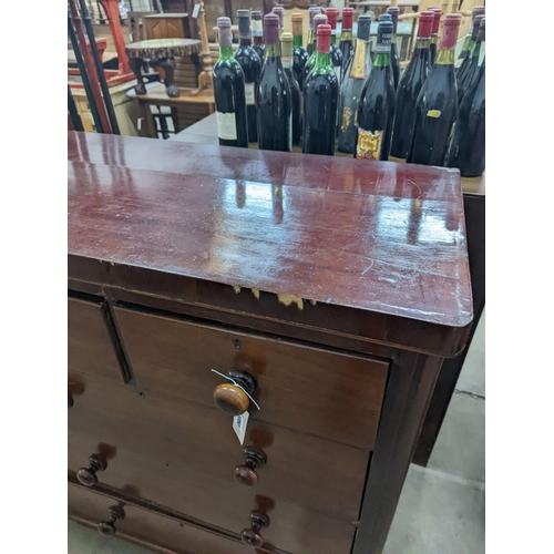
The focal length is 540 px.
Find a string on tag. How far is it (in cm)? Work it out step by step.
Location: (236, 385)
Endpoints: (211, 369), (259, 408)
Size in pixels = sqrt((259 - 211)**2 + (408 - 369)**2) = 62 px
Real size ~ 8.8 cm
Depth = focal length * real size / size in pixels = 540 * 8.8 / 62 = 76.6 cm
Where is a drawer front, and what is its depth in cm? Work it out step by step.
Location: (275, 372)
Endpoints: (122, 337), (379, 408)
Size in pixels = sqrt((379 - 122)**2 + (408 - 337)**2) = 267 px
Real size ~ 37.7 cm
Depth = focal length * real size / size in pixels = 540 * 37.7 / 267 = 76.2 cm
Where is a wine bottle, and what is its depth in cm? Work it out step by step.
Location: (437, 103)
Endpoints: (426, 164), (454, 13)
Size in pixels = sqrt((454 - 426)**2 + (164 - 13)**2) = 154 px
Real size ~ 29.2 cm
Depth = focal length * real size / size in pixels = 540 * 29.2 / 154 = 102.4 cm
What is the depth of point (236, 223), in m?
0.815
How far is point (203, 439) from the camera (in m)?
0.916
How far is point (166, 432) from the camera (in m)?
0.940
